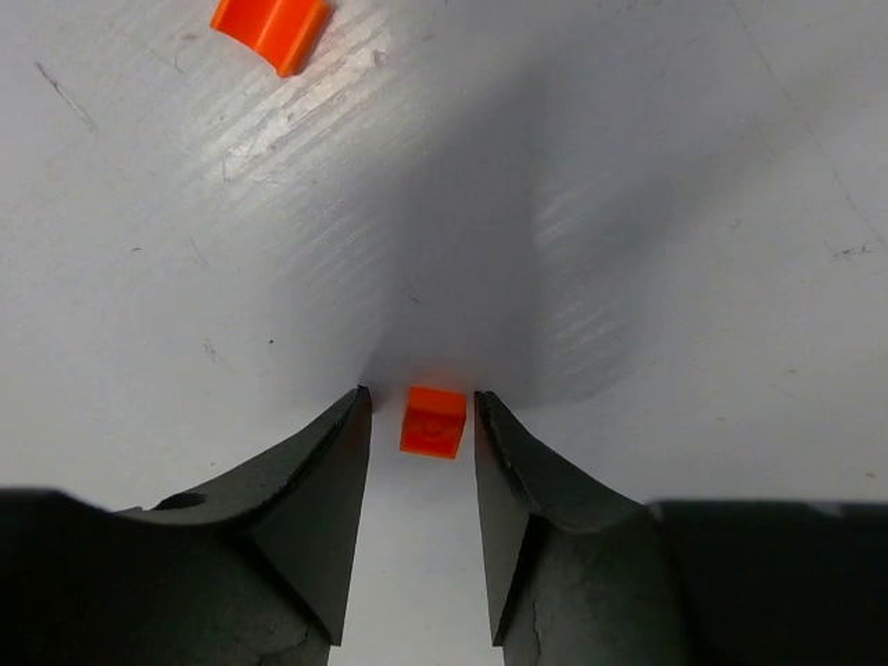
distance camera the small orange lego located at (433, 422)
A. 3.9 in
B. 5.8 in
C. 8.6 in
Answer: B
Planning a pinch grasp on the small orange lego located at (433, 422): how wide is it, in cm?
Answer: 1.6 cm.
